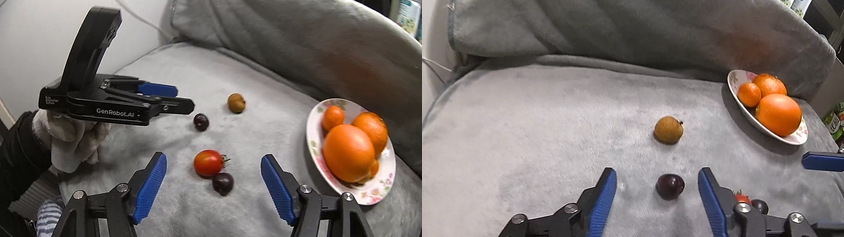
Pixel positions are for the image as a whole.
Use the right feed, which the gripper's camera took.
Q: To pick up the dark plum at (669, 186), how wide is it across (centimeters)? Number only.
A: 2.3
Q: Estimate depth: the dark plum at (669, 186). Measure in centimeters. Number only.
A: 14.8
Q: Range to the grey blanket at (539, 134) (centimeters)? Number only.
A: 15.7
Q: How far are the dark plum at (669, 186) and the floral plate at (741, 106) from each other (centimeters)? Number only.
A: 15.7
